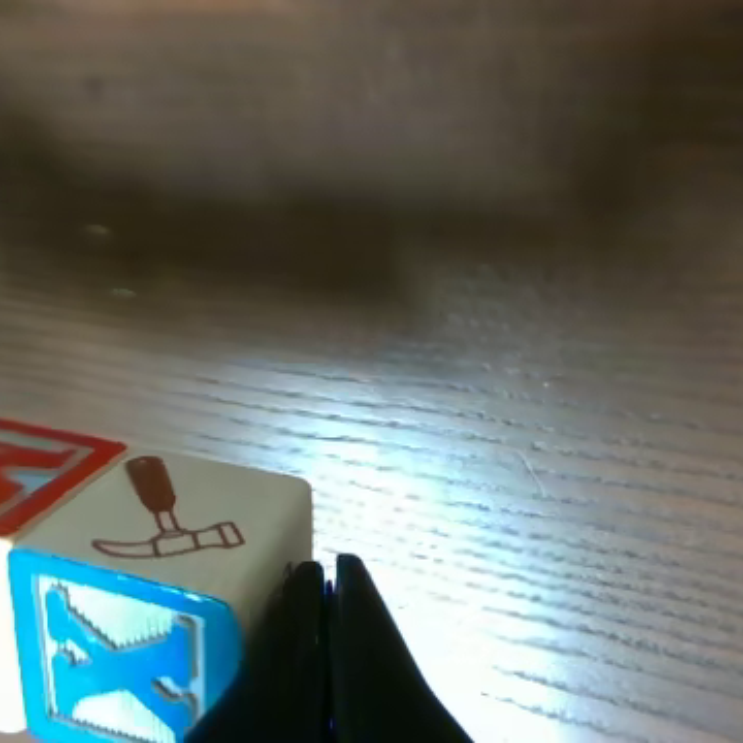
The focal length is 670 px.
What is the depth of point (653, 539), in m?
0.145
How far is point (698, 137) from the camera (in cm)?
12.9
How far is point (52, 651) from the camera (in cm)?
7.8
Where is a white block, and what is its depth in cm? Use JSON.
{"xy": [147, 568], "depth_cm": 7.5}
